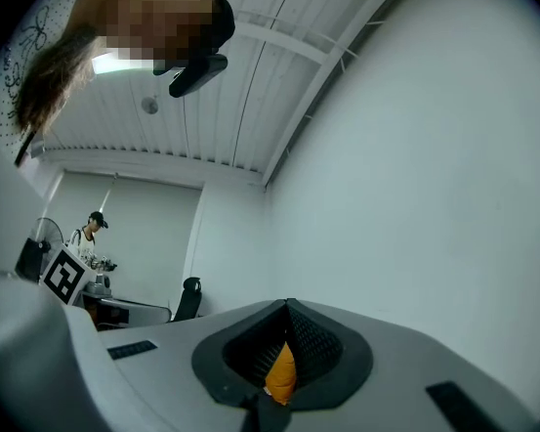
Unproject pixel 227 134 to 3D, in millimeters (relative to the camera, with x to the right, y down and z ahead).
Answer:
(-579, -1077, 1829)

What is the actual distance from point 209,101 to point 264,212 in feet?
5.330

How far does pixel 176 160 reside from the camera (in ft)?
6.948

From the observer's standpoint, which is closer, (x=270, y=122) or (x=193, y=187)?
(x=270, y=122)

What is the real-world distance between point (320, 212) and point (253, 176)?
67.99 inches

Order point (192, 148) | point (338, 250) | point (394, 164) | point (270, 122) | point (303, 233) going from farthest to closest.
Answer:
point (192, 148) > point (270, 122) > point (303, 233) > point (338, 250) > point (394, 164)

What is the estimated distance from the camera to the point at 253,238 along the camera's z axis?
2.073m

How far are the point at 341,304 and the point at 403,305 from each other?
12.93 inches

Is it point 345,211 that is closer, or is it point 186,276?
point 345,211

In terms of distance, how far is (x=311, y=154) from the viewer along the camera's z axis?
1.256 m

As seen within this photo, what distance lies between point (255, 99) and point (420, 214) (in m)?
1.754

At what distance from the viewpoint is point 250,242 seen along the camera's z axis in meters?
2.038

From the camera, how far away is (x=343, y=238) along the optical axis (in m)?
0.706

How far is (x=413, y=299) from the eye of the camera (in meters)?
0.299

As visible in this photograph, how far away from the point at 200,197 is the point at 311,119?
1749mm

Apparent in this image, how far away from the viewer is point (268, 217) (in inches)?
85.34

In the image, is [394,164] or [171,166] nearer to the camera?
[394,164]

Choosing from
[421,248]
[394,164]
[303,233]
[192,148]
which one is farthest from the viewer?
[192,148]

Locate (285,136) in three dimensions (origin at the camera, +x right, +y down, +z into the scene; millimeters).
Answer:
(163, -915, 1593)

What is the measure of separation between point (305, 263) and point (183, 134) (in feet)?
7.212

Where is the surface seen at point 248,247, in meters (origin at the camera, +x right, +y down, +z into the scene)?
(-0.300, 0.433, 2.002)

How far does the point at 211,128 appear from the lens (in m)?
1.742

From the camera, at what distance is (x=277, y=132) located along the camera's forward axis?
1751 mm
